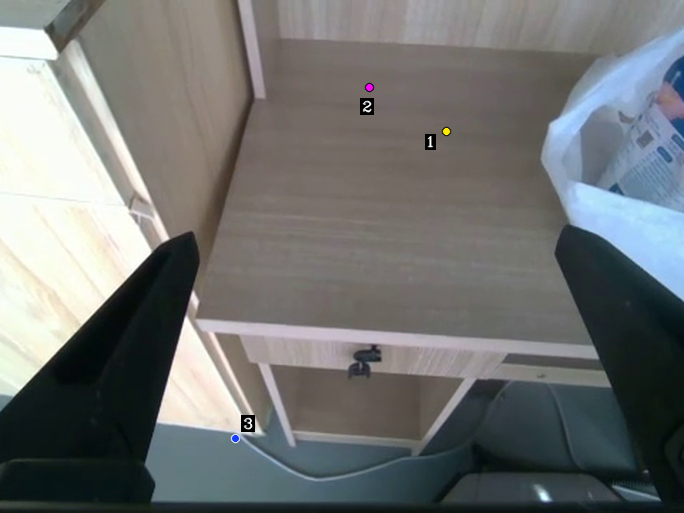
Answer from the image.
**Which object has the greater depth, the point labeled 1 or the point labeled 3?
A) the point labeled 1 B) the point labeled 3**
B)

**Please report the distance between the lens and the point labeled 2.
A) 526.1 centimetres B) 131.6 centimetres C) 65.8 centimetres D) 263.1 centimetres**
C)

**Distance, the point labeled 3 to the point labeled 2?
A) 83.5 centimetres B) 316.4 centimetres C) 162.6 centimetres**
A)

